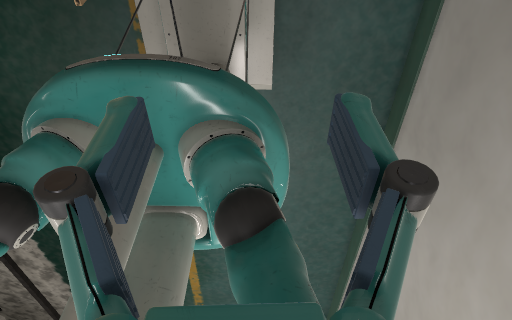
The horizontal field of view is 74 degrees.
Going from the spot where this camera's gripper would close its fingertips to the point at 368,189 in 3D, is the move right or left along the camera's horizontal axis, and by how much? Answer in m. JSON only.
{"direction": "right", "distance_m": 0.042}

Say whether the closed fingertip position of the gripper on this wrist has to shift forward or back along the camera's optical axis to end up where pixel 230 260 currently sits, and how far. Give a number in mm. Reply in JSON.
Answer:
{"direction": "forward", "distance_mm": 305}

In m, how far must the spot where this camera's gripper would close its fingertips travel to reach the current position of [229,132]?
0.45

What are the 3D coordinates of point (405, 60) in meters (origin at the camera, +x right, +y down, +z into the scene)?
(0.658, -0.438, 1.504)

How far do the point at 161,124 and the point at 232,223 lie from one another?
0.24m

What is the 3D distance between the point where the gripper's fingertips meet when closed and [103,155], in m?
0.05

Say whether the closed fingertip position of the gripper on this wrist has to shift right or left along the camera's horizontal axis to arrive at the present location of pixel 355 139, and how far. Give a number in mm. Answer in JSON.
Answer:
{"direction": "right", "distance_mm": 39}

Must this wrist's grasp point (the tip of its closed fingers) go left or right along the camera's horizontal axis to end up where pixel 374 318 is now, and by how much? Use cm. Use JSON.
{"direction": "right", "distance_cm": 3.0}

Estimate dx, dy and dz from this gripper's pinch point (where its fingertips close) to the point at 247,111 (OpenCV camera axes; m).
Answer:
(-0.009, -0.073, 0.460)

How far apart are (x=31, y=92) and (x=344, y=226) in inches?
76.95

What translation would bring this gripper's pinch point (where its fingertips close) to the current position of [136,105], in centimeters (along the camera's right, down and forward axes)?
(-3.9, -0.9, -0.8)

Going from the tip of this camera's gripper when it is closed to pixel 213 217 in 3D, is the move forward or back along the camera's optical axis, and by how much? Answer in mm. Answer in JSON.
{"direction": "forward", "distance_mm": 403}

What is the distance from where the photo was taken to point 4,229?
1.634 feet

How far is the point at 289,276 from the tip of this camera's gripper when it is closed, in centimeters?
28.0

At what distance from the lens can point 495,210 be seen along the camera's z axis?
3.048 ft

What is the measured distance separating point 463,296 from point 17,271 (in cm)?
271.2

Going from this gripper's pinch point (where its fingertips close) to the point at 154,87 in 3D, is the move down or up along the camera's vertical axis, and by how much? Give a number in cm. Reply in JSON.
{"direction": "up", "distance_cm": 10.9}

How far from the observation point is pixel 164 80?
564mm

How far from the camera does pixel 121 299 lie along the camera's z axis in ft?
0.26

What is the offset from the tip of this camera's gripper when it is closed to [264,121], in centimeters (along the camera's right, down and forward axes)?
(2.1, -5.8, 47.7)
